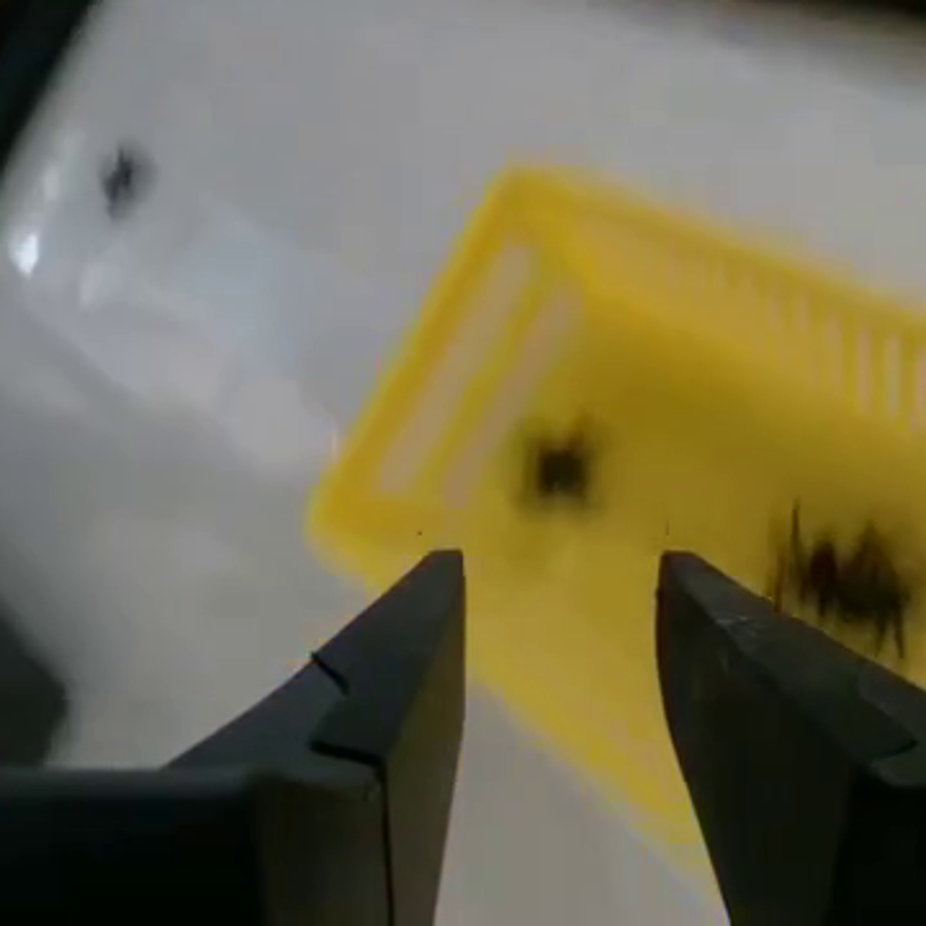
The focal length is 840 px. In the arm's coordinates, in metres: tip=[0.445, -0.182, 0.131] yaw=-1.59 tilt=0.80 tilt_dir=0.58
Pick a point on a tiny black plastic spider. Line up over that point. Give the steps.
Tiny black plastic spider: pixel (855, 590)
Where the gripper would land: (791, 647)
Error right in the picture ≈ 0.018 m
Error up in the picture ≈ 0.012 m
Picture right, in the arm's axes = (cos(yaw), sin(yaw)) = (cos(-1.59), sin(-1.59)) = (-0.019, -1.000)
Picture up, in the arm's axes = (-sin(yaw), cos(yaw)) = (1.000, -0.019)
Move = error right × picture right + error up × picture up = 0.018 × (-0.019, -1.000) + 0.012 × (1.000, -0.019) = (0.012, -0.018) m
New position = tip + move = (0.445, -0.182) + (0.012, -0.018) = (0.457, -0.200) m
Distance to move = √(0.012² + (-0.018)²) = 0.022 m
Lined up to begin with (within 0.02 m)? 0.022 ≥ 0.02, so no
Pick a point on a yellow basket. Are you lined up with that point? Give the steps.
Yellow basket: pixel (765, 394)
Where the gripper would land: (791, 647)
Error right in the picture ≈ 0.001 m
Error up in the picture ≈ 0.065 m
Picture right, in the arm's axes = (cos(yaw), sin(yaw)) = (cos(-1.59), sin(-1.59)) = (-0.019, -1.000)
Picture up, in the arm's axes = (-sin(yaw), cos(yaw)) = (1.000, -0.019)
Move = error right × picture right + error up × picture up = 0.001 × (-0.019, -1.000) + 0.065 × (1.000, -0.019) = (0.065, -0.002) m
New position = tip + move = (0.445, -0.182) + (0.065, -0.002) = (0.510, -0.184) m
Distance to move = √(0.065² + (-0.002)²) = 0.065 m
Lined up (within 0.02 m)? 0.065 ≥ 0.02, so no
